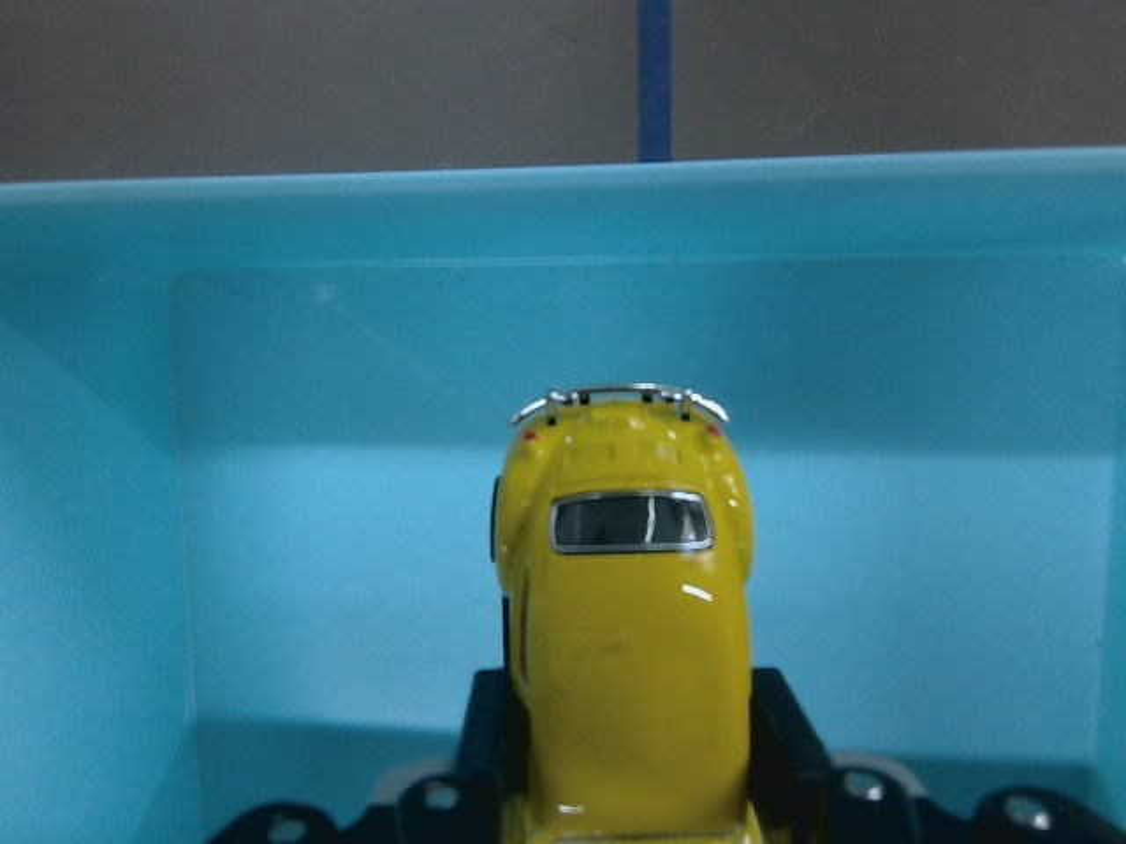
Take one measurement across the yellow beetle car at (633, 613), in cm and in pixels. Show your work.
Real size ≈ 3.8 cm
Edges: (508, 616), (746, 611)
Size in the image = √((746 - 508)² + (616 - 611)²) = 238 px
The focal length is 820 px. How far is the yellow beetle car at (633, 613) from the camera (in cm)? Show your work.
Depth = focal length · real size / size in the image = 820 · 3.8 / 238 = 13.1 cm
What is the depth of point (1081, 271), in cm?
23.7
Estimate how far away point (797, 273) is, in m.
0.246
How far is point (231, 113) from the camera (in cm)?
26.7
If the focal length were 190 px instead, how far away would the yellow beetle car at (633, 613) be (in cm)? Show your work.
Depth = focal length · real size / size in the image = 190 · 3.8 / 238 = 3.0 cm
